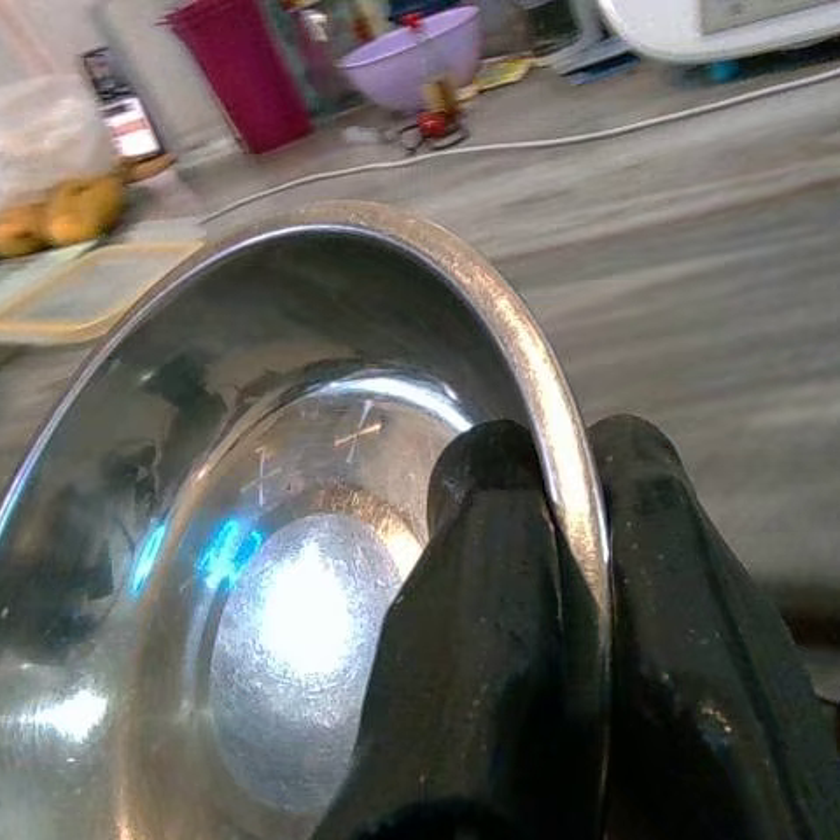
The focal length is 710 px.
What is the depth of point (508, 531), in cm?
6.7
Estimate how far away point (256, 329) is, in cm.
15.0
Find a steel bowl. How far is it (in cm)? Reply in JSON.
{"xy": [207, 534], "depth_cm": 16.3}
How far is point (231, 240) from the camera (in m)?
0.133
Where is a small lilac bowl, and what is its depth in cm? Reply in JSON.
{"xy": [389, 69], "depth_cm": 60.3}
